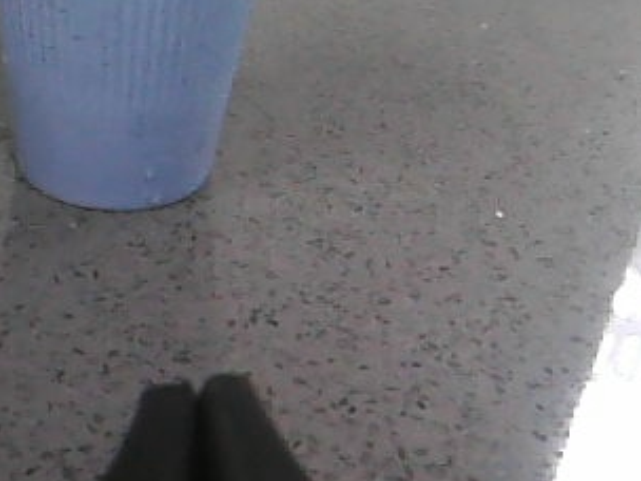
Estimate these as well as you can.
additional distance the point at [473, 241] beyond the point at [110, 3] (cm) = 5.6
the point at [112, 51] depth from viewpoint (cm) = 24.4
farther object (the point at [74, 325] | the point at [214, 237]) = point at [214, 237]
depth to the point at [268, 311] (cm) = 24.9
depth reading for the point at [226, 279] (cm) = 25.8
